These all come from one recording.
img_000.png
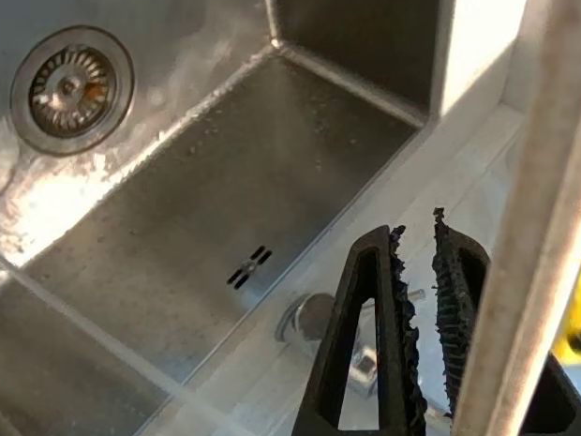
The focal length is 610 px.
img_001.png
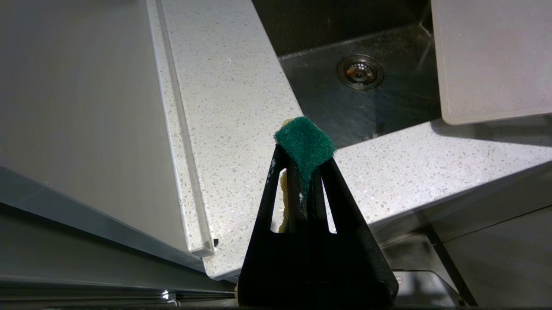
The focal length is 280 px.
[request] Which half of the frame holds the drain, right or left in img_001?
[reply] right
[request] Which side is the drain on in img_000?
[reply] left
